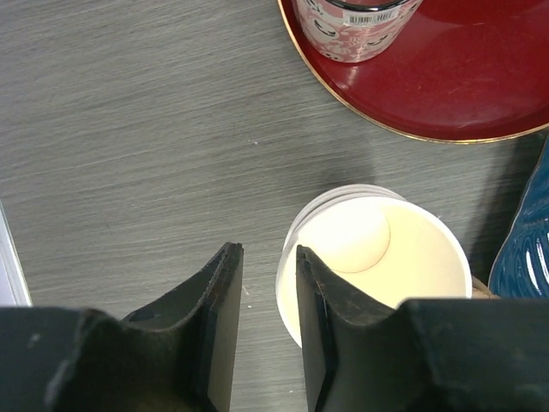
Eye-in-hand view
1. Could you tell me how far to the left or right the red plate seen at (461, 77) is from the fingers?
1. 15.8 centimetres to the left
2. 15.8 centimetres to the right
2
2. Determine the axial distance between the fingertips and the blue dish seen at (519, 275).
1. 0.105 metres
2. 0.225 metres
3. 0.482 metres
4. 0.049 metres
4
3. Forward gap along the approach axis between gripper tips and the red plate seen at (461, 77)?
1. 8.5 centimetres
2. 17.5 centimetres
2
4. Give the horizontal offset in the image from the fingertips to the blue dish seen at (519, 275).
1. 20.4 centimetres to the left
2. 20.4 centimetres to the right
2
